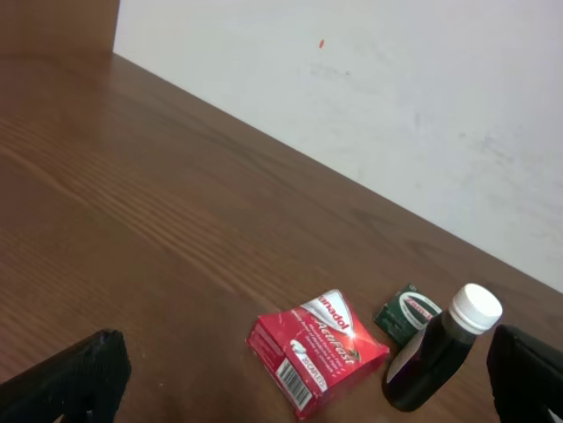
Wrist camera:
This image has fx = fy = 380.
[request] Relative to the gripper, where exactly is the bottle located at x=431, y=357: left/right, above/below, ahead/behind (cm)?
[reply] right: 9.5, down: 14.2, forward: 13.0
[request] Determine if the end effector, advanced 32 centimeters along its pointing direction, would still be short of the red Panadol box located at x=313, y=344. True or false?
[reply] false
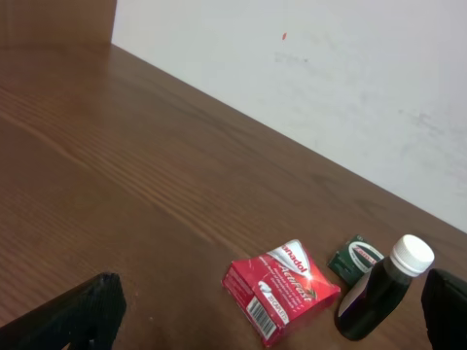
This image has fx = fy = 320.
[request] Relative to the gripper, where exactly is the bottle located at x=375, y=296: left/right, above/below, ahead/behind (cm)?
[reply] right: 9.5, down: 14.2, forward: 13.0
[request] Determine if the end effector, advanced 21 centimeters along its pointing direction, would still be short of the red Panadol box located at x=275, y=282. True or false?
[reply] false
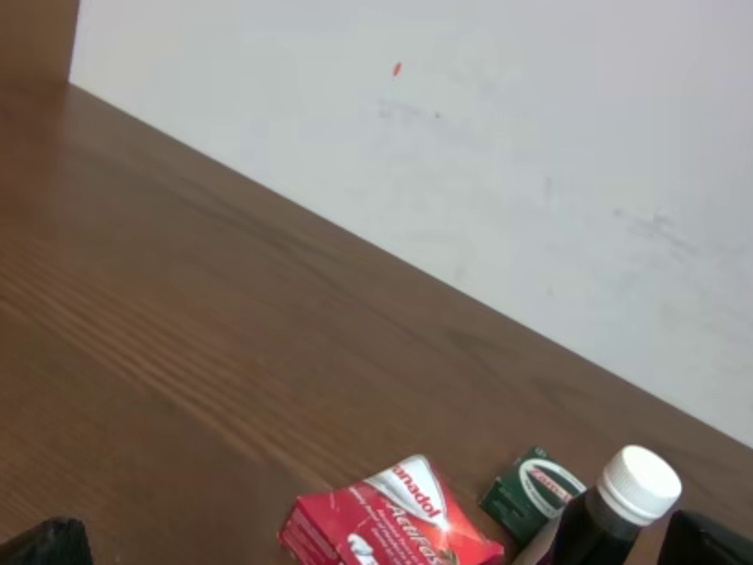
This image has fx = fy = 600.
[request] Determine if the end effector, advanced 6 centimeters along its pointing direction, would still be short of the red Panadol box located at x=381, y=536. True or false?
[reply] true
